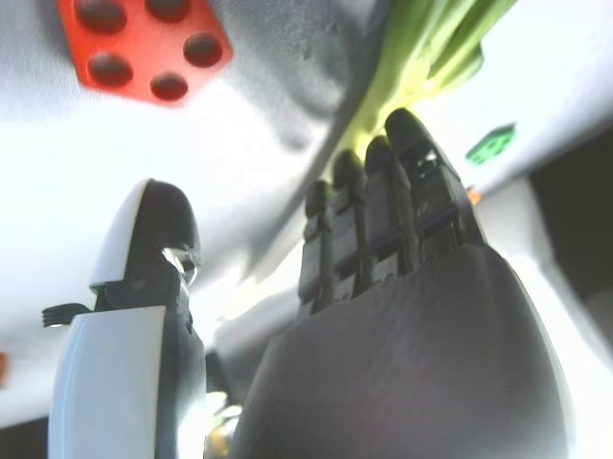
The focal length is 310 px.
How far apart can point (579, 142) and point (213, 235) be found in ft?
1.719

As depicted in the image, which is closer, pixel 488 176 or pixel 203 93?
pixel 203 93

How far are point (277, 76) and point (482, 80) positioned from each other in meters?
0.146

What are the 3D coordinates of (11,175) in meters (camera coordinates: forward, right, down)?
(0.125, -0.129, -0.026)

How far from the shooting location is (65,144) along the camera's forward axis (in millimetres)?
124

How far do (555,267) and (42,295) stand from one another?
621 millimetres

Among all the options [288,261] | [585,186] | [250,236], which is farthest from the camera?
[585,186]

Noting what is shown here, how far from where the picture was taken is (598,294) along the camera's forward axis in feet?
1.487

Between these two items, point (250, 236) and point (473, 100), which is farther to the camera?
point (250, 236)

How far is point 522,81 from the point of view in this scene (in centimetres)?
22.6

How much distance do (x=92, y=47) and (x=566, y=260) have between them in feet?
1.964

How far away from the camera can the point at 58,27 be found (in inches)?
3.50

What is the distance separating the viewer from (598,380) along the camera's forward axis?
434 millimetres

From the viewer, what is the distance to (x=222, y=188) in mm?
193

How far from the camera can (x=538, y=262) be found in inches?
19.37

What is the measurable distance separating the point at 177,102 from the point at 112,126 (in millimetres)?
30

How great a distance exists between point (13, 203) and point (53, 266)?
0.068m

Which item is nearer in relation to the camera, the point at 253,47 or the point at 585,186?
the point at 253,47

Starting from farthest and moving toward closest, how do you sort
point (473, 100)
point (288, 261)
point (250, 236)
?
1. point (288, 261)
2. point (250, 236)
3. point (473, 100)

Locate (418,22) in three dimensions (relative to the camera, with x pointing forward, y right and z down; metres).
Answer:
(0.124, 0.037, -0.087)

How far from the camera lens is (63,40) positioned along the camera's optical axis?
0.303ft

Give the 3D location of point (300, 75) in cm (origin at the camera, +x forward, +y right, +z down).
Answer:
(14.1, -1.1, -7.4)

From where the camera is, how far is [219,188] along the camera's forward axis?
192 mm
